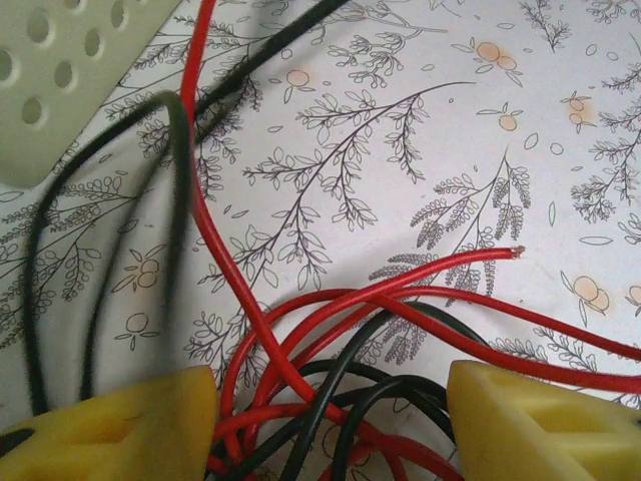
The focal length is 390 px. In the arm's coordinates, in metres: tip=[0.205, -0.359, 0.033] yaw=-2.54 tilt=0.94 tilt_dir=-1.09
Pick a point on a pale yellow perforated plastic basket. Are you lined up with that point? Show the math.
Pale yellow perforated plastic basket: at (67, 50)
Where the gripper would land if it went straight down: (331, 383)
Error right in the picture ≈ -0.076 m
Error up in the picture ≈ 0.086 m
Picture right, in the arm's axes = (cos(yaw), sin(yaw)) = (cos(-2.54), sin(-2.54)) = (-0.824, -0.566)
Picture up, in the arm's axes = (-sin(yaw), cos(yaw)) = (0.566, -0.824)
Move = error right × picture right + error up × picture up = -0.076 × (-0.824, -0.566) + 0.086 × (0.566, -0.824) = (0.111, -0.028) m
Target = tip + move = (0.205, -0.359) + (0.111, -0.028) = (0.316, -0.387) m
Length of the move = √(0.111² + (-0.028)²) = 0.114 m
Lined up (within 0.02 m)? 0.114 ≥ 0.02, so no
